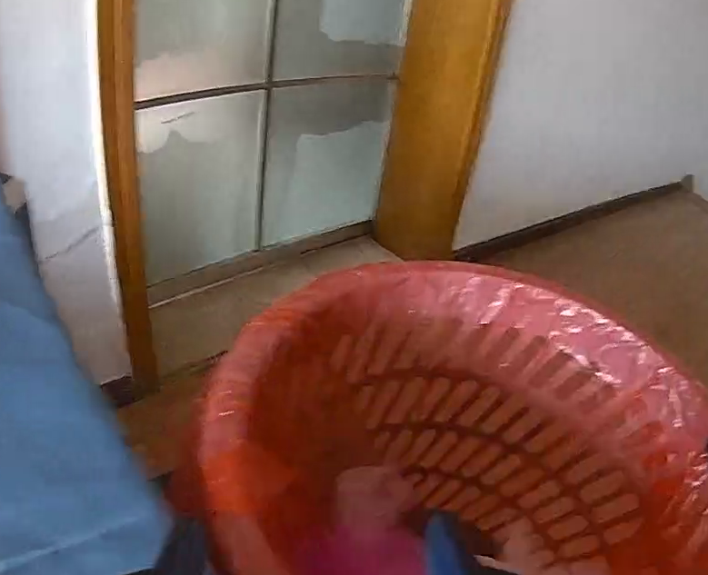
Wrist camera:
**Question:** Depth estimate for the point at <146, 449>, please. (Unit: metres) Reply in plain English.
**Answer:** The point at <146, 449> has a depth from the camera of 1.072 m.

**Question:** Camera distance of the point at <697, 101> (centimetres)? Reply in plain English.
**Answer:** In camera coordinates, the point at <697, 101> has a depth of 266.9 cm.

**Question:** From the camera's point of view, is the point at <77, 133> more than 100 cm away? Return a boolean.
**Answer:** False

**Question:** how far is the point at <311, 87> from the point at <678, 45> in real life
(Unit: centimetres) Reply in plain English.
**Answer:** The real-world distance between the point at <678, 45> and the point at <311, 87> is approximately 190.0 cm.

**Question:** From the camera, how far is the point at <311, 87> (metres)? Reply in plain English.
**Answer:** The point at <311, 87> has a depth from the camera of 1.445 m.

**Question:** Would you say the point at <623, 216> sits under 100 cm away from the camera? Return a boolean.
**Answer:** False

